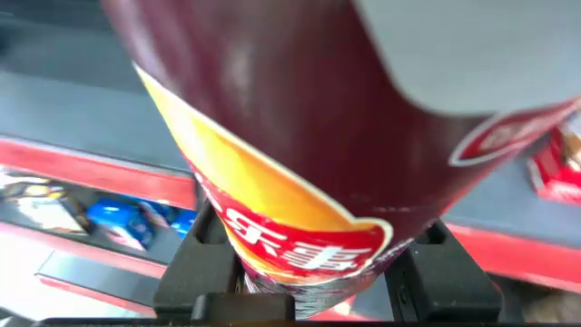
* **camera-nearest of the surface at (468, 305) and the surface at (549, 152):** the surface at (468, 305)
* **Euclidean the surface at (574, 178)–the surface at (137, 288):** 120.0 cm
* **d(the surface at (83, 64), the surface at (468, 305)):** 62.7 cm
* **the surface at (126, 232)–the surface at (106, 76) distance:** 34.8 cm
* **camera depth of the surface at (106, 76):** 48.3 cm
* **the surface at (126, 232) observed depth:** 65.6 cm
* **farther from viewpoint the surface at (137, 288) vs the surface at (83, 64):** the surface at (137, 288)
